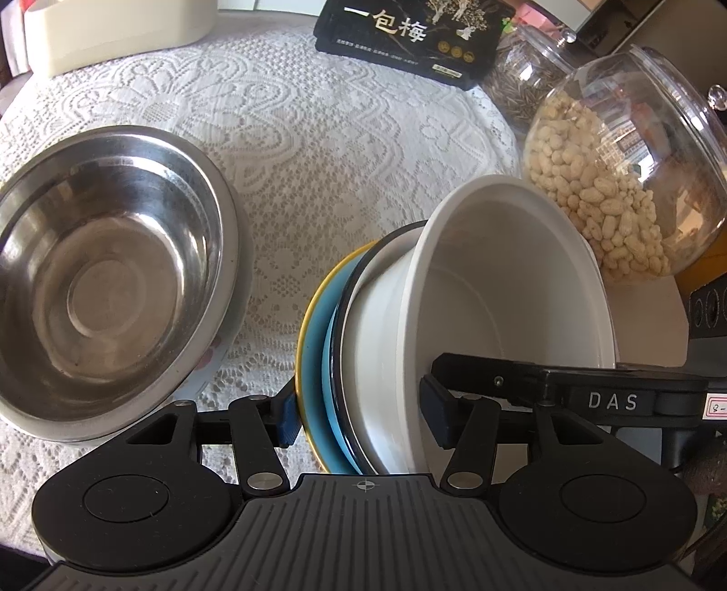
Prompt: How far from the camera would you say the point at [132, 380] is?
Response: 0.149m or so.

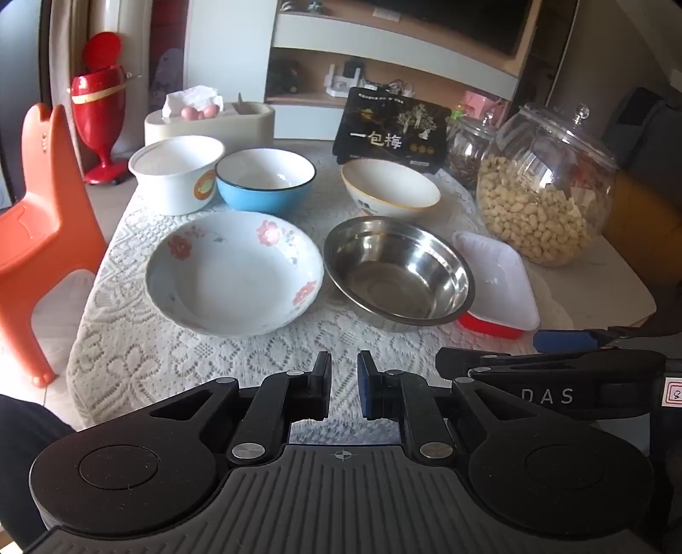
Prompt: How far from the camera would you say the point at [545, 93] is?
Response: 1.906m or so.

